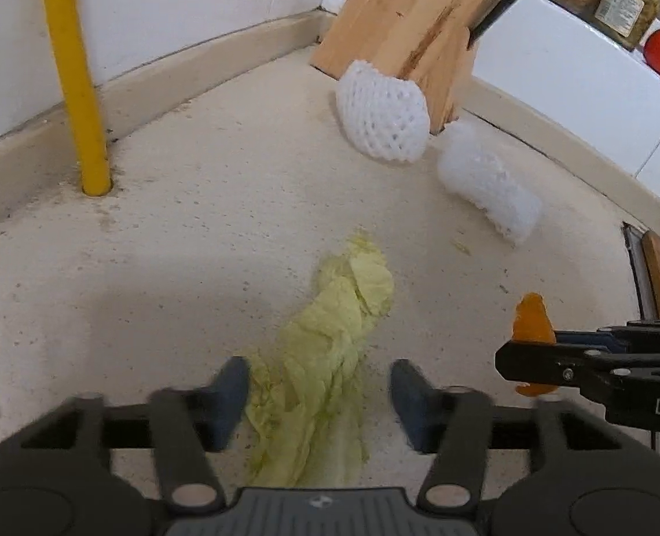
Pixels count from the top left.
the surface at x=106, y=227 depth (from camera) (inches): 8.6
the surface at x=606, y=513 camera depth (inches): 1.8
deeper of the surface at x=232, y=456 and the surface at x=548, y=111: surface at x=548, y=111
